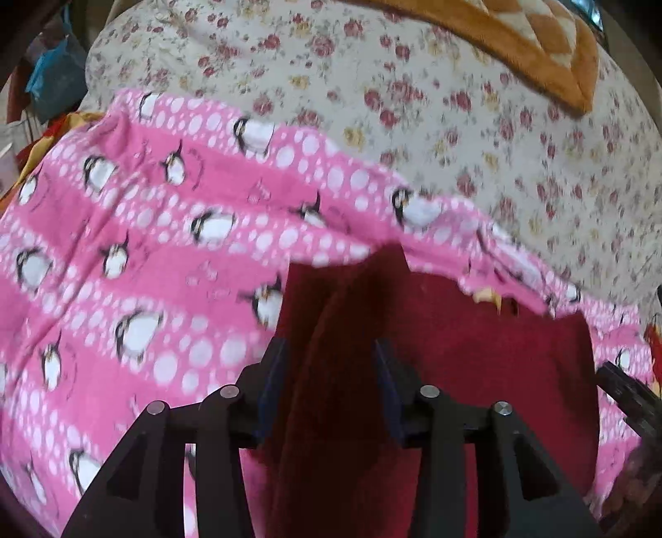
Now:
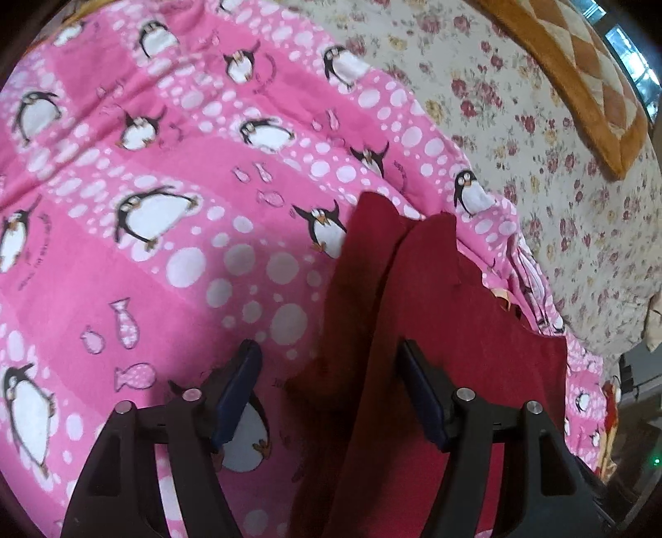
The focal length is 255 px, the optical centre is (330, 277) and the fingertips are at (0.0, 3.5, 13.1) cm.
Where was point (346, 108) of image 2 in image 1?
[269, 174]
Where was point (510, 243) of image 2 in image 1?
[480, 237]
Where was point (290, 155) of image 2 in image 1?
[236, 239]
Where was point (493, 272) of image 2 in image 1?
[471, 273]
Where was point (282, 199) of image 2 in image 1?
[228, 290]
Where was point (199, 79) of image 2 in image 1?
[145, 196]
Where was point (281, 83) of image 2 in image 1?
[212, 170]
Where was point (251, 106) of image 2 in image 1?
[194, 202]
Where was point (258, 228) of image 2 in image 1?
[211, 324]
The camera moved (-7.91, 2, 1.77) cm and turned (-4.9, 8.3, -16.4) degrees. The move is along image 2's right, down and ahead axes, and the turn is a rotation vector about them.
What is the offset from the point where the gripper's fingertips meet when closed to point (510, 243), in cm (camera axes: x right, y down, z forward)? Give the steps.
Match in image 1: (480, 237)
Lens distortion: too large to triangulate
Depth: about 25.2 cm
Right of the camera: about 21.9 cm
Down from the camera: about -4.2 cm
From the fingertips = (right, down, depth) - fingertips = (21.9, -4.2, 25.2) - (0.0, 3.5, 13.1) = (21.9, -7.7, 12.1) cm
Would closing now pinch that exact spot? no
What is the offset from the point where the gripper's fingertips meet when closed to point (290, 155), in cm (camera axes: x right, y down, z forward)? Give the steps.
Match in image 1: (236, 239)
Lens distortion: small
Without the rotation = (236, 239) rotated by (4.9, -8.3, 16.4) degrees = (209, 180)
Shift in x = 209 - 290 = -81 px
Pixels from centre = 209 - 330 = -121 px
Depth = (focal length * move right - pixels from centre * move ahead) / shift = (255 * (-7.91) - (-121) * 1.77) / (-81) = (-2017.05 - (-214.17)) / (-81) = -1802.88 / (-81) = 22.3 cm
Right of the camera: about -3.9 cm
Down from the camera: about -11.7 cm
From the fingertips = (right, down, depth) - fingertips = (-3.9, -11.7, 22.3) - (0.0, 3.5, 13.1) = (-3.9, -15.2, 9.2) cm
Would closing now pinch that exact spot? no
